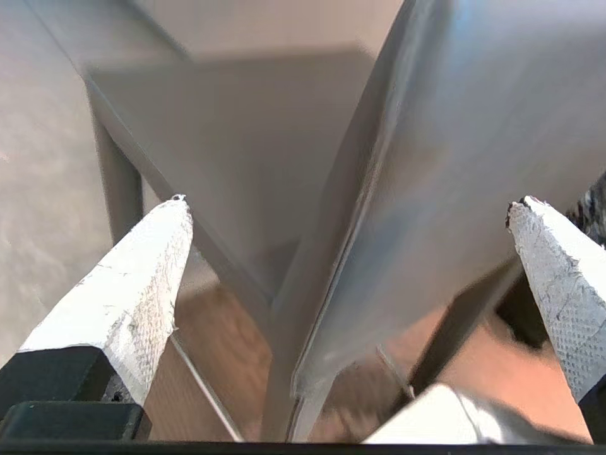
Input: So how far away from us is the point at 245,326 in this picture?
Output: 924 mm
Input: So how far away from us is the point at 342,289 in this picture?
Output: 204 mm
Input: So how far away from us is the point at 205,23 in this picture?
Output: 1377 mm
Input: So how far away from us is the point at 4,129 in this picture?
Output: 1228 mm
